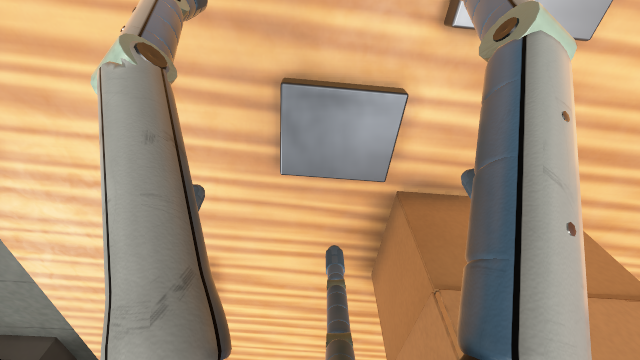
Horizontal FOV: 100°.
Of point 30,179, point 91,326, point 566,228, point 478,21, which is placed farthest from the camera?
point 91,326

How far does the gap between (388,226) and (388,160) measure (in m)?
0.12

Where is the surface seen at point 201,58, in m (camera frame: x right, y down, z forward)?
(-0.120, -0.123, 0.275)

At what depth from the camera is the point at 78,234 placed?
16.37 inches

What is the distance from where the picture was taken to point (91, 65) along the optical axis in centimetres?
27.9

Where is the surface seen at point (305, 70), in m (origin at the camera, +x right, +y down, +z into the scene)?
(-0.015, -0.113, 0.281)

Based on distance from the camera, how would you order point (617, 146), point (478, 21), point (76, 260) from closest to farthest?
point (478, 21) < point (617, 146) < point (76, 260)

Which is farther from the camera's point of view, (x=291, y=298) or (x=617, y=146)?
(x=291, y=298)

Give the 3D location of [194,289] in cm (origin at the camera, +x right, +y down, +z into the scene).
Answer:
(-1.9, 1.7, 4.1)

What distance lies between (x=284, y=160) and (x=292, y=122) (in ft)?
0.16

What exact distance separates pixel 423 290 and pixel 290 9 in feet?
0.97

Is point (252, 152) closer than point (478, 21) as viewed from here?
No

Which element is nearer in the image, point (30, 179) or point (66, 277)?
point (30, 179)

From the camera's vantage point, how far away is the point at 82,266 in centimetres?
45.8

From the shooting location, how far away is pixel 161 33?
0.07 metres

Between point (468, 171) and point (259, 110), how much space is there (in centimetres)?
22.0

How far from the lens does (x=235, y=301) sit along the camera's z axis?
51.6cm

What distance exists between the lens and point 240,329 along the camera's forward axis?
574mm

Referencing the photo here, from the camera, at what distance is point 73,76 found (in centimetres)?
28.5

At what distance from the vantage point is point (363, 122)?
0.951 feet

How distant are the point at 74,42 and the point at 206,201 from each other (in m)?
0.22

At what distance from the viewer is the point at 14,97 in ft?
0.98

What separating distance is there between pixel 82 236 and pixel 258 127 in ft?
1.13
